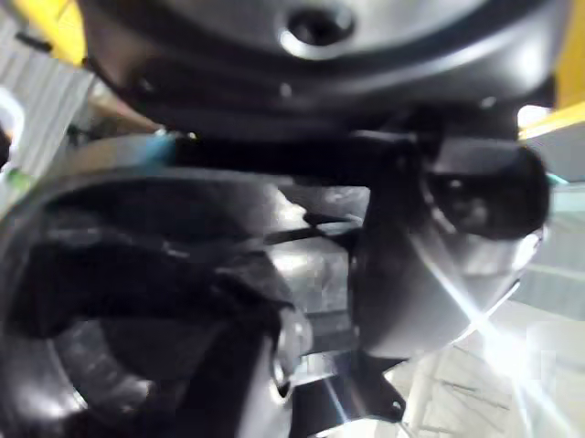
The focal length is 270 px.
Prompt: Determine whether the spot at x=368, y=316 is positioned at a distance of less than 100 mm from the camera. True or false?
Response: true

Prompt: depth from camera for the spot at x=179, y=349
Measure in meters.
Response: 0.099 m

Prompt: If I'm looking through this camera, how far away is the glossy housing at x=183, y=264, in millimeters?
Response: 88 mm

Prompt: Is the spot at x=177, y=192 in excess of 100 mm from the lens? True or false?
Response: false

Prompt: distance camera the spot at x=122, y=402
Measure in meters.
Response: 0.098 m

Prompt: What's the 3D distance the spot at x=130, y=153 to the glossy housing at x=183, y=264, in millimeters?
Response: 38 mm

